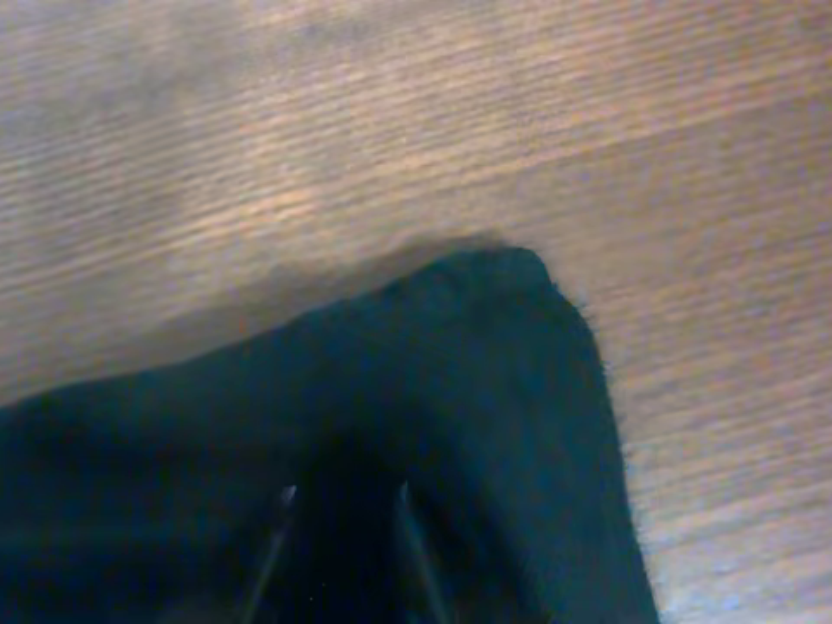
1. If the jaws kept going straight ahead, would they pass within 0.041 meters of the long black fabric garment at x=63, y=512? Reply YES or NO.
NO
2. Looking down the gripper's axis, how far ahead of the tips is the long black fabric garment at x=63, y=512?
Along the gripper's pointing direction, the long black fabric garment at x=63, y=512 lies ahead of the fingertips by 0.2 inches.
